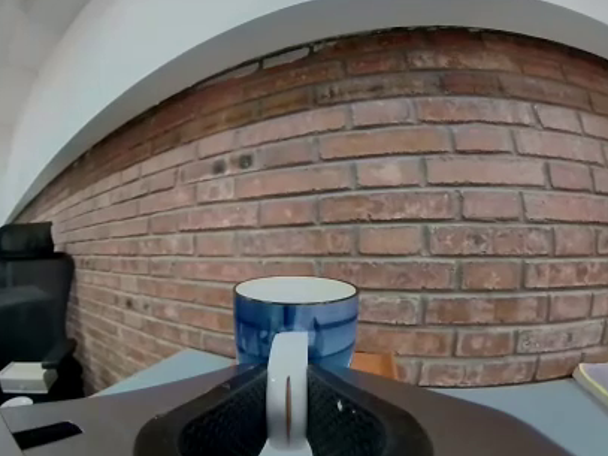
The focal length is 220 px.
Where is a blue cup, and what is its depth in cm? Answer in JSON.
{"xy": [318, 307], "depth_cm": 11.3}
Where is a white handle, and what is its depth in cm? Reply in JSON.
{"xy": [286, 398], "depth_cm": 9.2}
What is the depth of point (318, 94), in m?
0.387
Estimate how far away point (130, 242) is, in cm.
61.6
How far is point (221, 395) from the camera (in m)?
0.073
